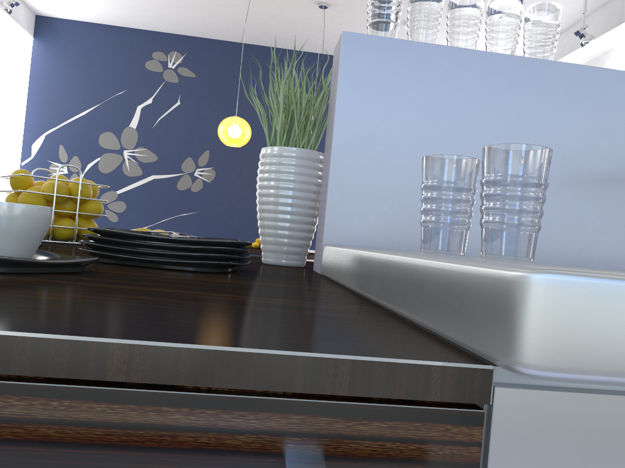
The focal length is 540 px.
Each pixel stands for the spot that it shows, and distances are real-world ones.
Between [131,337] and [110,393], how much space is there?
28mm

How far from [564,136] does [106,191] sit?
22.5ft

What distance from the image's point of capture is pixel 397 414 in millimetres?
278

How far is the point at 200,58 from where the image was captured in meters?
7.24

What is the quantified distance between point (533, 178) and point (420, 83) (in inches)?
20.1

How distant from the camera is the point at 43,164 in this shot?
700 centimetres

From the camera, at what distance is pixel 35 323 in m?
0.28

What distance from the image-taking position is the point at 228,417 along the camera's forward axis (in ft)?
0.88

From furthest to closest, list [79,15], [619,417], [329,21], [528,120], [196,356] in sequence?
[79,15] > [329,21] > [528,120] > [619,417] > [196,356]

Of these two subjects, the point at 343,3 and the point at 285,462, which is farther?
the point at 343,3

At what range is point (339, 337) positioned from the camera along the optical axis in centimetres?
33

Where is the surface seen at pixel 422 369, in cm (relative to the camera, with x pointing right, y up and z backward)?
(6, -7, -28)

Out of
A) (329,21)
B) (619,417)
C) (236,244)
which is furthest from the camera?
(329,21)

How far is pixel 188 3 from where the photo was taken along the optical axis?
20.4 feet

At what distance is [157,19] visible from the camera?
6.77 meters

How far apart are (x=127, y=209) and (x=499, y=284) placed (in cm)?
730

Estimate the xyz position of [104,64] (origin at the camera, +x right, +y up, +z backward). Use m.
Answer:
(-2.73, 2.22, -7.09)

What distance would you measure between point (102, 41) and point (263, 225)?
698 cm

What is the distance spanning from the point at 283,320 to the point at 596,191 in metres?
0.89

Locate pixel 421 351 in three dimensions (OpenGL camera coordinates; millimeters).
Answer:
(61, -66, -304)

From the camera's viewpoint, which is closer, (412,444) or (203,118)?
(412,444)

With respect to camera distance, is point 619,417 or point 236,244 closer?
point 619,417

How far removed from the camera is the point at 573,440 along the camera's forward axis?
0.95ft
